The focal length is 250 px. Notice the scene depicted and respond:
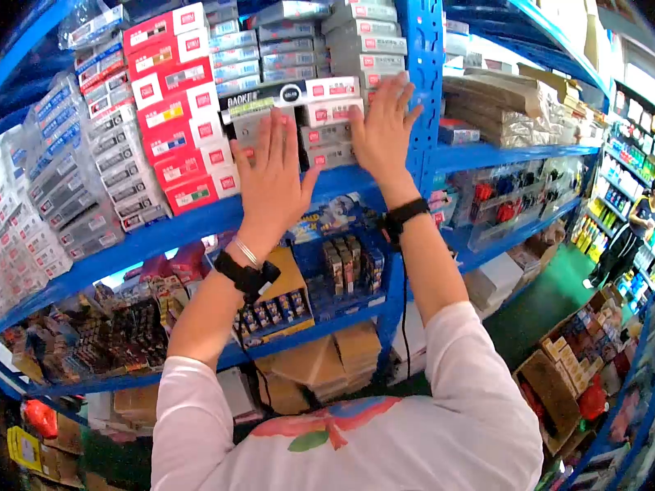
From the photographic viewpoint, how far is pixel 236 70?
0.370m

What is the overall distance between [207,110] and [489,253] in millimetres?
1053

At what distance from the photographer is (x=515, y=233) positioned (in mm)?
933

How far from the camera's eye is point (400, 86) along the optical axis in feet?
1.022

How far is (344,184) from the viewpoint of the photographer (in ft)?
2.359

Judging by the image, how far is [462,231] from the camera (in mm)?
902

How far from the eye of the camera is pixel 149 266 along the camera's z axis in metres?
0.575

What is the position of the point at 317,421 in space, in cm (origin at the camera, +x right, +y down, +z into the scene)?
(-1.5, 23.5, 27.9)

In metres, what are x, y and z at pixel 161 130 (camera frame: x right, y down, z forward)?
(-0.221, -0.154, 0.257)

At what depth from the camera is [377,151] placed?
335 mm

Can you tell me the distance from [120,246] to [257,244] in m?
0.247

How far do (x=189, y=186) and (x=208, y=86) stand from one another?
144 millimetres

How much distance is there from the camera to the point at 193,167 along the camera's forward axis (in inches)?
12.04

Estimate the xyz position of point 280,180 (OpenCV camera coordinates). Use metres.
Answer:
(-0.060, -0.084, 0.316)

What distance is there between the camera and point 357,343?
34.86 inches

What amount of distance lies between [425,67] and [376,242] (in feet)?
1.523

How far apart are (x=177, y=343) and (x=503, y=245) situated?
3.847 feet
